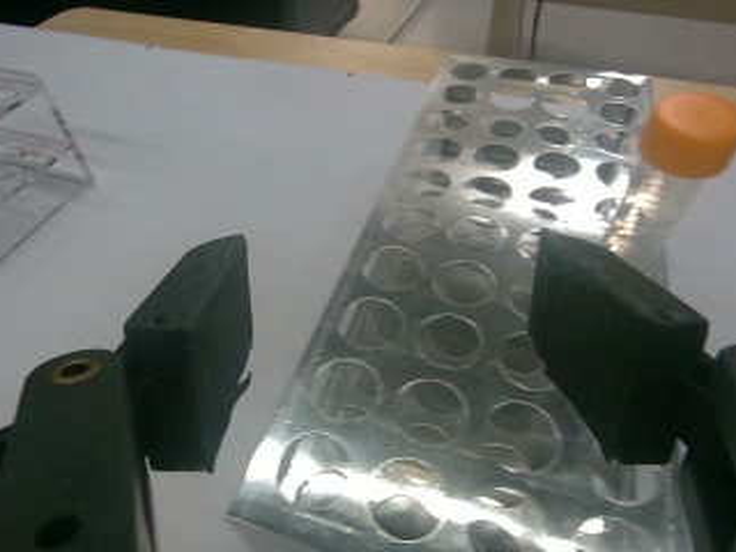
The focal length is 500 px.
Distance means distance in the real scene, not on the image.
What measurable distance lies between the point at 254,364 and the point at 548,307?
162mm

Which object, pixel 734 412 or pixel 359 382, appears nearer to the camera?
pixel 734 412

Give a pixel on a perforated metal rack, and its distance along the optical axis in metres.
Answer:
(468, 286), 0.161 metres

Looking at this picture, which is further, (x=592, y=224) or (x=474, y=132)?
(x=474, y=132)

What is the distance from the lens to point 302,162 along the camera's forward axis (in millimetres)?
328

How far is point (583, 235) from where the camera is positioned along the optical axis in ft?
0.568

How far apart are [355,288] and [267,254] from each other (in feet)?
0.410

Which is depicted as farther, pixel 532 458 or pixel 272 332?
pixel 272 332

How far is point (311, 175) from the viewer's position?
1.042 ft

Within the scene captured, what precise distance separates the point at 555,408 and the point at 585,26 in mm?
2228

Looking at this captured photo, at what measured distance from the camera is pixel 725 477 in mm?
65

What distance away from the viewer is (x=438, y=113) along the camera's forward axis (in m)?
0.229

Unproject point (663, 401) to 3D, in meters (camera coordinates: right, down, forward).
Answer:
(0.044, 0.019, 0.075)

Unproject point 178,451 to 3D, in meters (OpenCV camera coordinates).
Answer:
(-0.028, 0.026, 0.074)

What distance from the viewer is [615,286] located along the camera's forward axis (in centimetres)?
8.0

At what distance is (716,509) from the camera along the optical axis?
0.065 metres

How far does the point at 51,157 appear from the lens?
11.40 inches

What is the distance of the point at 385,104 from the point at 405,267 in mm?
237
